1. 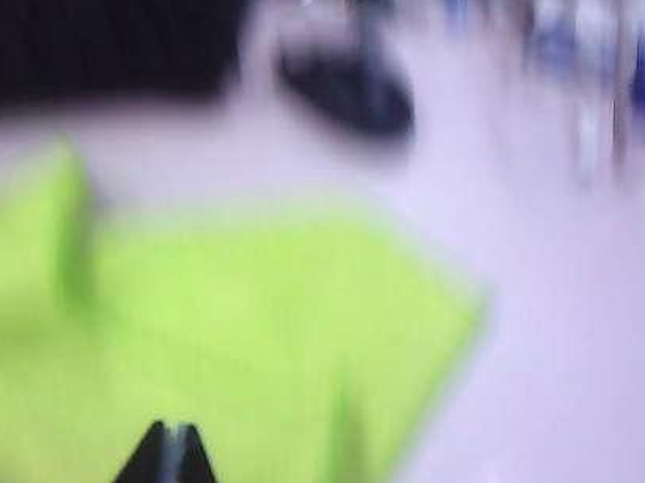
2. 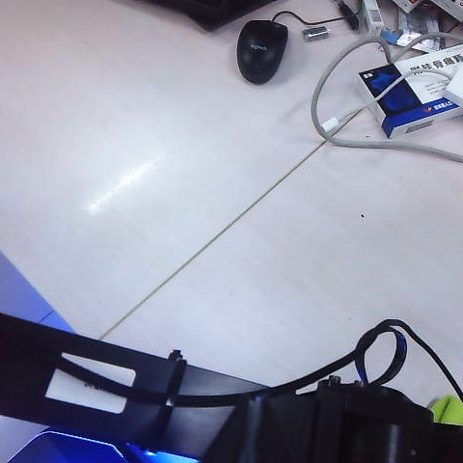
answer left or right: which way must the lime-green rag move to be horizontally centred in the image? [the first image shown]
right
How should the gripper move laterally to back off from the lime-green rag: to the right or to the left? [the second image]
left
